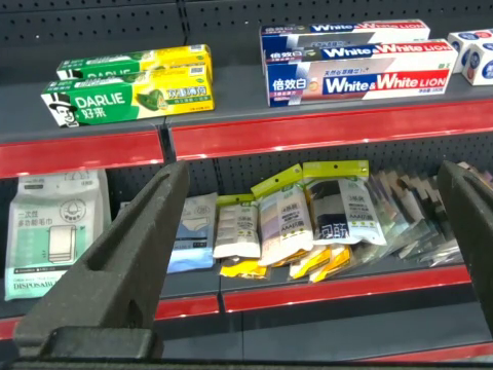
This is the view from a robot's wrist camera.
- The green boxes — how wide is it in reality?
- 5.0 cm
